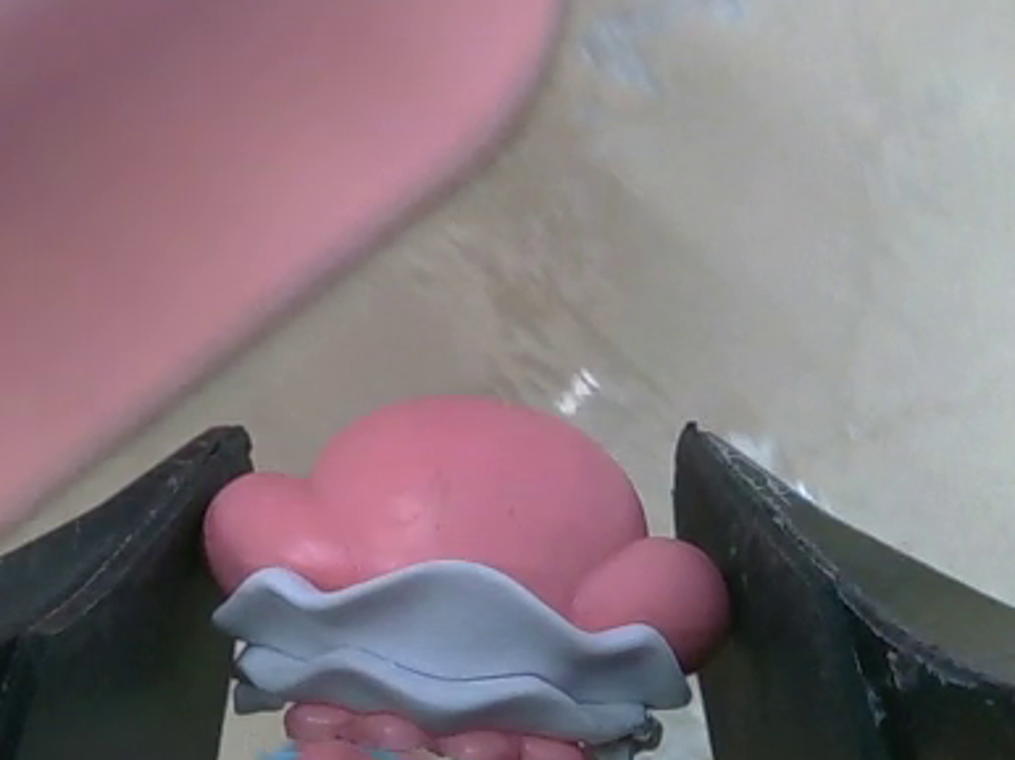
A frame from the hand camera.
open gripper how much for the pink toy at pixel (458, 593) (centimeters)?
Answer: 4.0 cm
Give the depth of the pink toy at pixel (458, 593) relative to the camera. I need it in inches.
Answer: 4.0 in
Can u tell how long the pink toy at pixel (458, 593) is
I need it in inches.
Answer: 2.3 in
